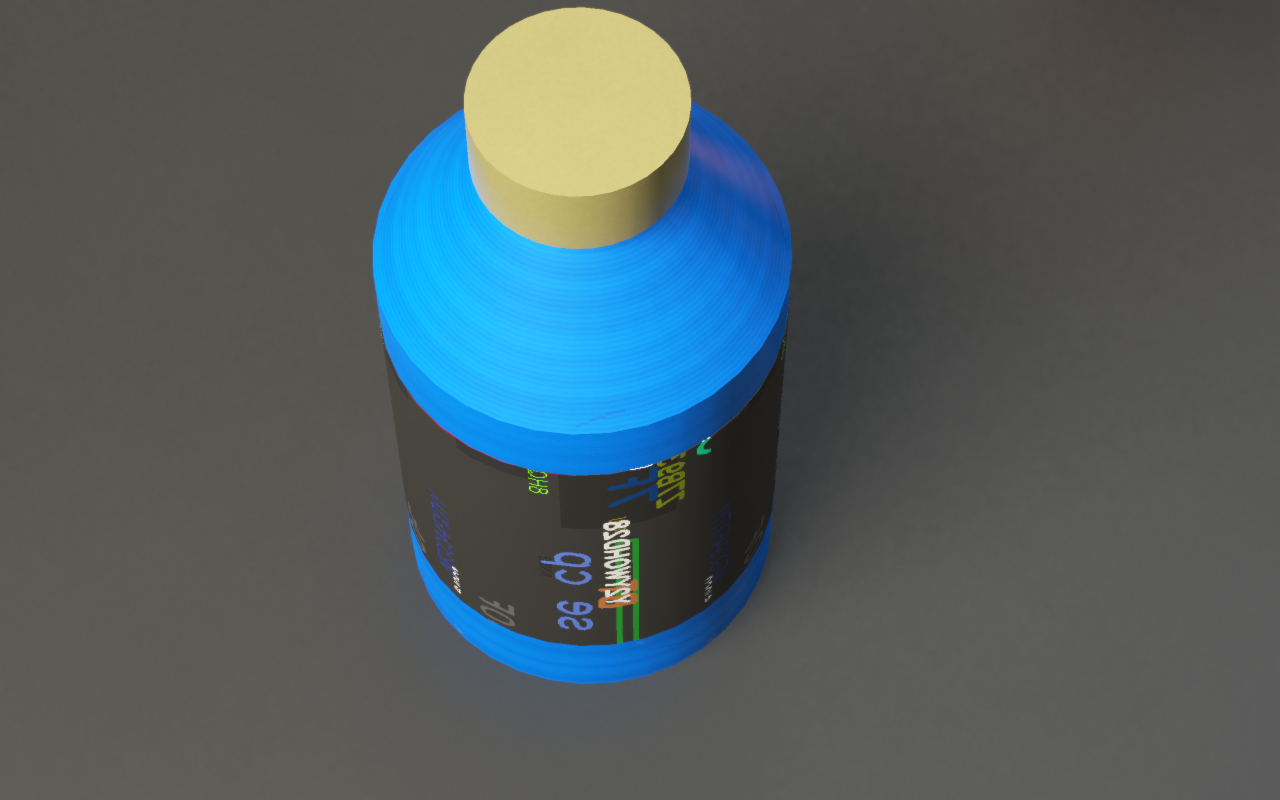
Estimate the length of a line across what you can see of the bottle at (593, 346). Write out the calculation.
True size ≈ 5.7 cm
Opposite edges: (383, 346), (785, 346)
Size in the image = 785 - 383 = 402 px
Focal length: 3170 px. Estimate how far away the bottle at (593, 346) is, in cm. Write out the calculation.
Depth = focal length · true size / size in the image = 3170 · 5.7 / 402 = 44.9 cm
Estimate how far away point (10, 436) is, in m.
0.533
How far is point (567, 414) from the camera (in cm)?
43.5
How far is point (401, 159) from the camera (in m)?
0.560
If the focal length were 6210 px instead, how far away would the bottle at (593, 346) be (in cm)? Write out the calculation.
Depth = focal length · true size / size in the image = 6210 · 5.7 / 402 = 88.1 cm
